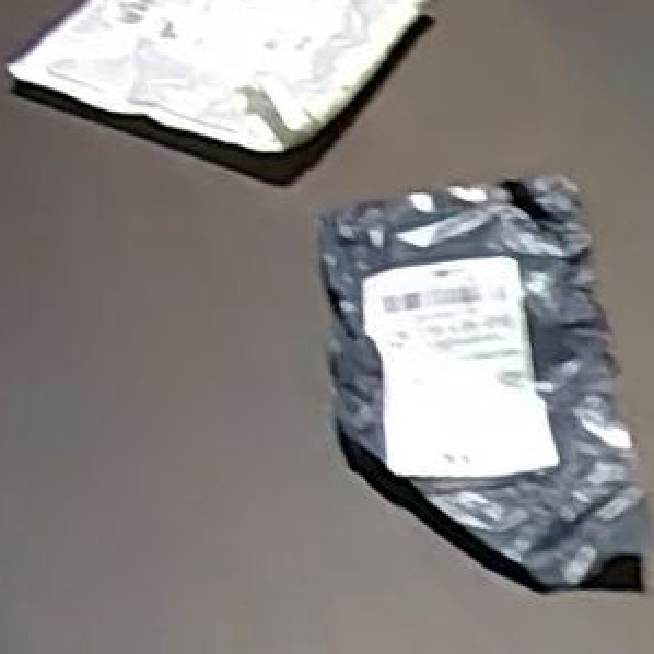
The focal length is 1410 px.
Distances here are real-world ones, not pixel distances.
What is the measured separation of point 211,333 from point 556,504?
0.702 feet

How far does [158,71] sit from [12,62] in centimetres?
7.8

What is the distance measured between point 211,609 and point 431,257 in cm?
20.0

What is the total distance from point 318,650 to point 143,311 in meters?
0.210

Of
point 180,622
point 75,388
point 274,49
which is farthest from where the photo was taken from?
point 274,49

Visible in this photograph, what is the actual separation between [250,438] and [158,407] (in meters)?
0.061

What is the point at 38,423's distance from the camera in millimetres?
731

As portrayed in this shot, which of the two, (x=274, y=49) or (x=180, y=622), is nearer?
(x=180, y=622)

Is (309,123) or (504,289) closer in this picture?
(504,289)

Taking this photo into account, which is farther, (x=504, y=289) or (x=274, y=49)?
(x=274, y=49)

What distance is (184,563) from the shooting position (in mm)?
673

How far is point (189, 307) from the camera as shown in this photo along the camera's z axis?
29.19 inches

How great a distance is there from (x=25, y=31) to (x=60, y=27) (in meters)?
0.020

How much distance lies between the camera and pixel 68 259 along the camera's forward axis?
76.7 centimetres

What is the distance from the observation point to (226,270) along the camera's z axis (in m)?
0.744

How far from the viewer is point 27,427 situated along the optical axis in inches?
28.80

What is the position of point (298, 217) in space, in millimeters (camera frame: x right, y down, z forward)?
(-14, -57, 745)

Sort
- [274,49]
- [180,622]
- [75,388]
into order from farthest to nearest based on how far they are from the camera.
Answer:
[274,49] > [75,388] > [180,622]

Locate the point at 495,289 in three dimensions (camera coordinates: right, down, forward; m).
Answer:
(0.081, -0.018, 0.675)

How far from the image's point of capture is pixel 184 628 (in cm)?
65.6

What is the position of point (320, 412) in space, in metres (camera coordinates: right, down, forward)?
(-0.003, 0.040, 0.664)

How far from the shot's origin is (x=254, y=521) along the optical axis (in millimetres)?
669

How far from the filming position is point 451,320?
678mm
